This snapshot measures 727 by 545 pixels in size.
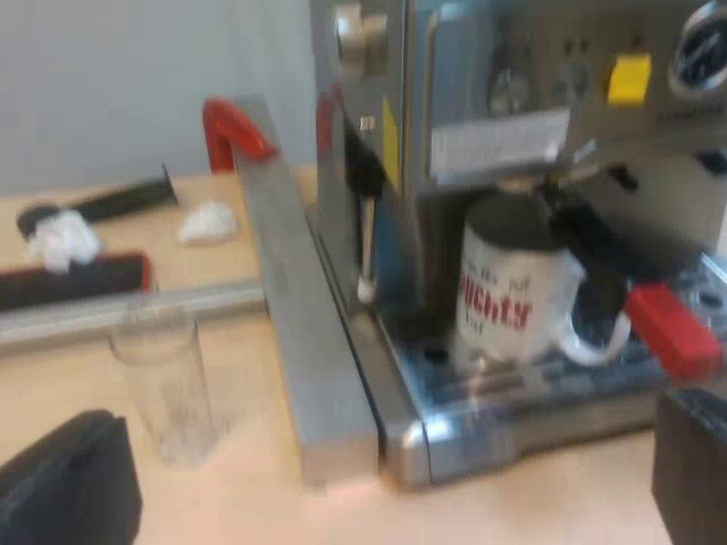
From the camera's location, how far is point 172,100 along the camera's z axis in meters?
0.86

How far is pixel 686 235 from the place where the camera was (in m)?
0.55

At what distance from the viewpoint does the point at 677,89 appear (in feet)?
1.10

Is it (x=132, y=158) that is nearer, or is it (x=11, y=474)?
(x=11, y=474)

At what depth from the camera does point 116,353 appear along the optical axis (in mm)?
409

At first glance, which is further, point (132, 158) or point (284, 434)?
point (132, 158)

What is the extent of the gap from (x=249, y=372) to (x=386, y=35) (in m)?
0.31

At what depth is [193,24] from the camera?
821 mm

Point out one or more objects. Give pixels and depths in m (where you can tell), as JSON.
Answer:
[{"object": "white mug", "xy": [518, 298], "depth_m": 0.434}, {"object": "metal holder", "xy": [593, 262], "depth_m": 0.343}, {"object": "table", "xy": [240, 487], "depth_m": 0.458}, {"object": "espresso machine", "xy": [521, 148], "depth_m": 0.330}, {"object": "measuring glass", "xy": [168, 382]}]

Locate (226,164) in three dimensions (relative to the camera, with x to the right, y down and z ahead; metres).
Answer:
(-0.166, -0.143, 0.786)

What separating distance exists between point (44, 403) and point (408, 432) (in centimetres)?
28.0

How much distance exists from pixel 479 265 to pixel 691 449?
0.33 m

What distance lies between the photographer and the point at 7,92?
814mm

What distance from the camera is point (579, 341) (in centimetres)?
46.1

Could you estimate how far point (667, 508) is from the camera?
115mm

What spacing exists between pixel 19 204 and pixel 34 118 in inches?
6.47

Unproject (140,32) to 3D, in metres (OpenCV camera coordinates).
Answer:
(-0.271, -0.300, 0.810)

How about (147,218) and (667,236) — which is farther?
(147,218)
